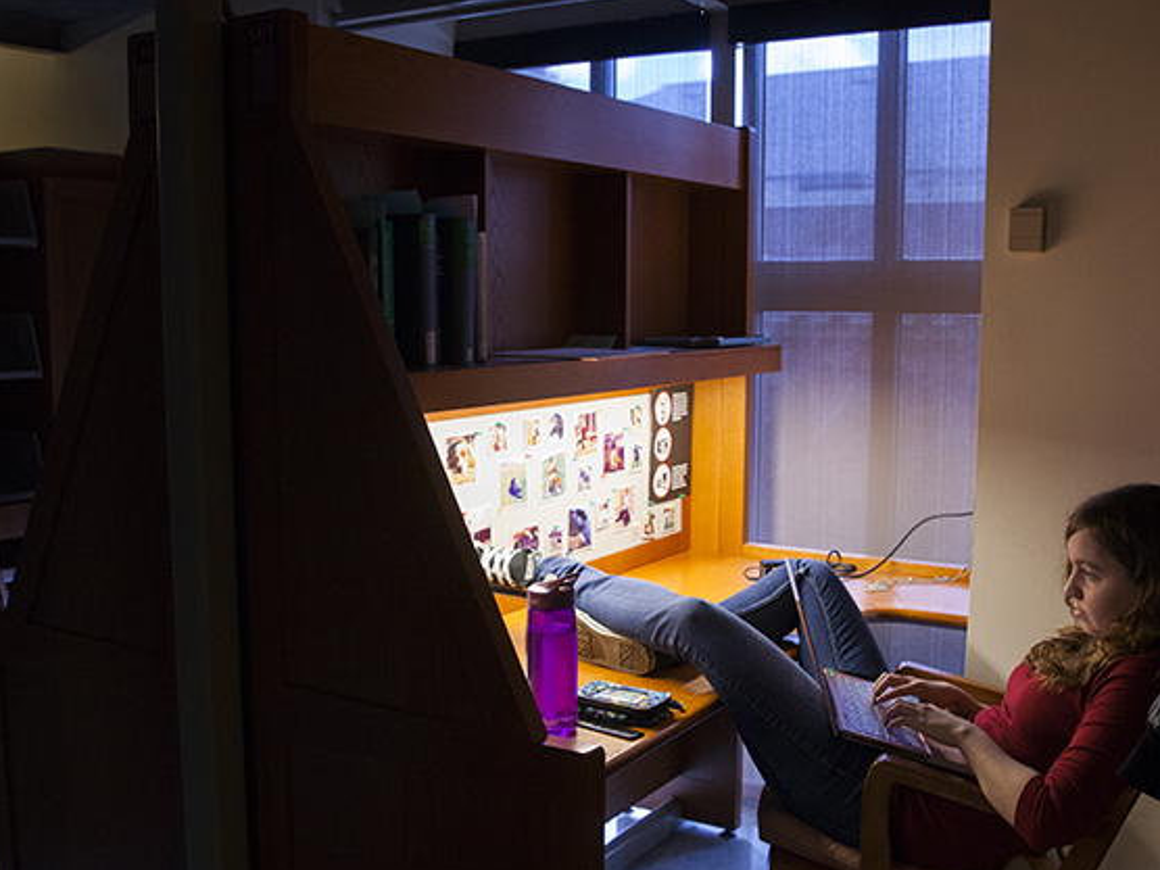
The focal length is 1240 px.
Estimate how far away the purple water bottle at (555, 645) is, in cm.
227.0
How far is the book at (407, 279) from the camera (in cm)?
237.9
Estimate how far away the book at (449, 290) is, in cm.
243.4
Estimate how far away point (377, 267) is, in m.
2.305
